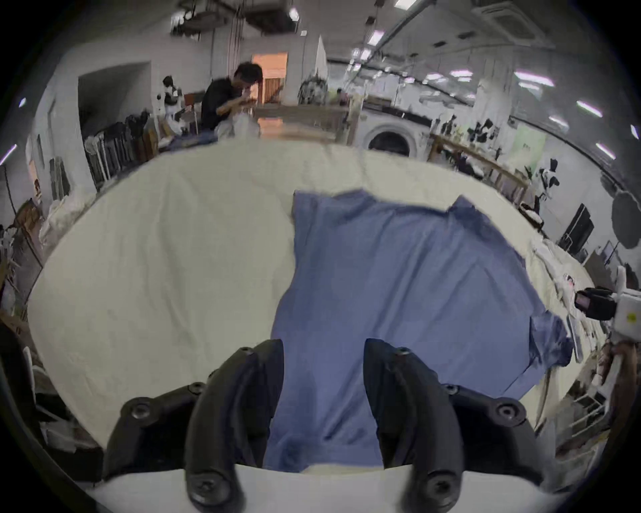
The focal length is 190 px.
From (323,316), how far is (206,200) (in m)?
0.340

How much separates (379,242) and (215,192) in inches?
14.57

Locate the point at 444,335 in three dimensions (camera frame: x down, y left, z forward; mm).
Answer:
(110, -173, 215)

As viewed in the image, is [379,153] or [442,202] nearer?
[442,202]

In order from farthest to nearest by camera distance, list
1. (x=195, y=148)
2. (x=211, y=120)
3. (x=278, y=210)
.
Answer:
(x=211, y=120) > (x=195, y=148) > (x=278, y=210)

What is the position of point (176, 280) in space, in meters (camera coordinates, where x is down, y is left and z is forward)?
(0.033, 0.204, 0.217)

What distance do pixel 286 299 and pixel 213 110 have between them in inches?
65.40

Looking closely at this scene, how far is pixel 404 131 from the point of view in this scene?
1.162m

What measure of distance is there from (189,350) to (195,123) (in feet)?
18.417

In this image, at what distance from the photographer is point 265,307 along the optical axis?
218 mm

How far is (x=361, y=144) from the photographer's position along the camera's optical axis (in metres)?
1.295

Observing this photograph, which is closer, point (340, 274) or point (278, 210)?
point (340, 274)

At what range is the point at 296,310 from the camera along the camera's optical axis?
0.719ft

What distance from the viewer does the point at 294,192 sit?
383 millimetres

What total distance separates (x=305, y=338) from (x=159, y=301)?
20.1 cm

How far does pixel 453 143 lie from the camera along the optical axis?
3.792 ft

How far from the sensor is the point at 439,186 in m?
0.596

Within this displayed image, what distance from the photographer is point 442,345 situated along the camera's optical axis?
20.5 centimetres

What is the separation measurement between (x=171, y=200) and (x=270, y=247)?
0.299 m

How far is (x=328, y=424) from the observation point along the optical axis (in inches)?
5.66

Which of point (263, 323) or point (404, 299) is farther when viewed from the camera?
point (404, 299)

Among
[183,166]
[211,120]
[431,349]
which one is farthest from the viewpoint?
[211,120]

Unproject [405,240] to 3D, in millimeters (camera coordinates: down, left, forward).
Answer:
(-31, -161, 338)
